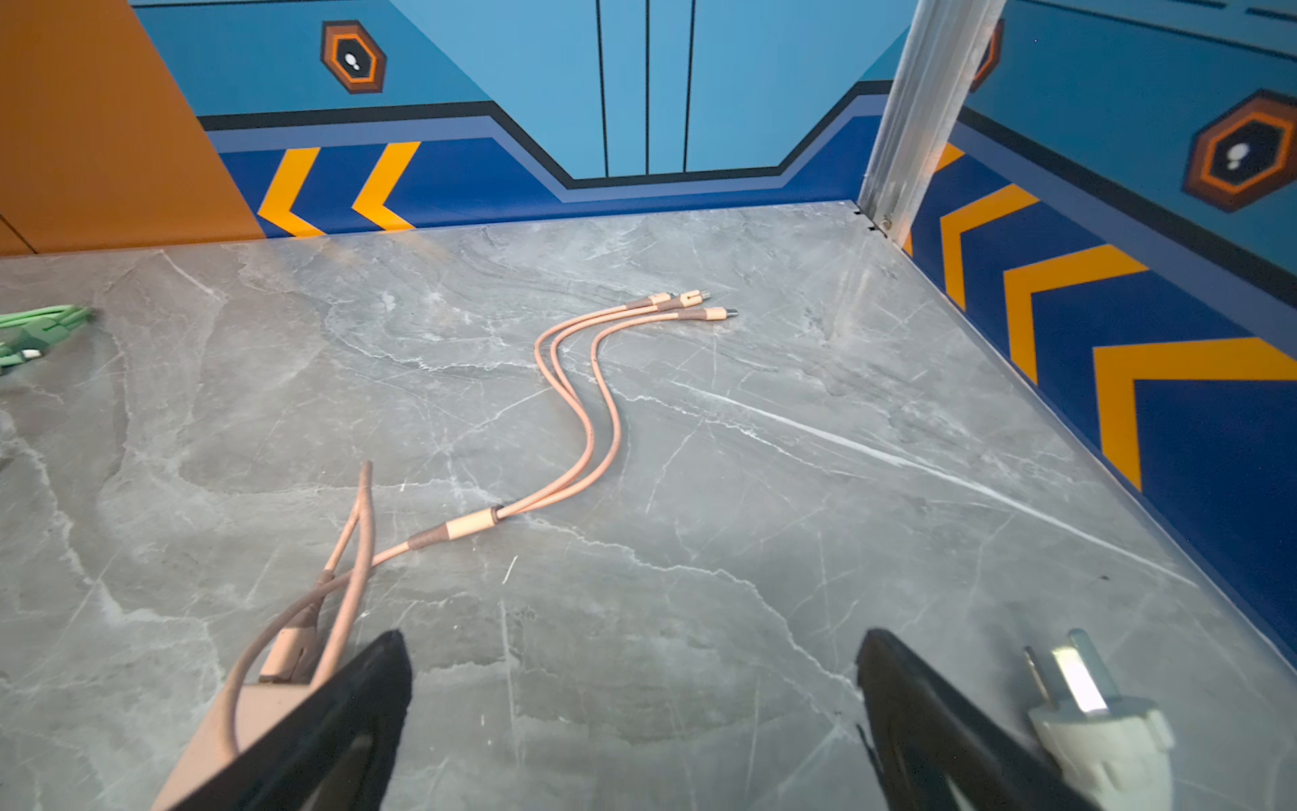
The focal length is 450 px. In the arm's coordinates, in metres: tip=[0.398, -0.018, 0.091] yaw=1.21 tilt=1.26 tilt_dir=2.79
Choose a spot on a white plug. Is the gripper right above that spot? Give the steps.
White plug: at (1096, 722)
Where the gripper would land: (641, 744)
Error right in the picture ≈ 0.133 m
Error up in the picture ≈ 0.002 m
Picture right, in the arm's axes = (cos(yaw), sin(yaw)) = (cos(1.21), sin(1.21)) = (0.353, 0.936)
Picture up, in the arm's axes = (-sin(yaw), cos(yaw)) = (-0.936, 0.353)
Move = error right * picture right + error up * picture up = 0.133 * (0.353, 0.936) + 0.002 * (-0.936, 0.353) = (0.045, 0.125) m
Goal = tip + move = (0.398, -0.018) + (0.045, 0.125) = (0.443, 0.107) m
Distance to move = sqrt(0.045^2 + 0.125^2) = 0.133 m
Lined up (within 0.02 m)? 0.133 >= 0.02, so no
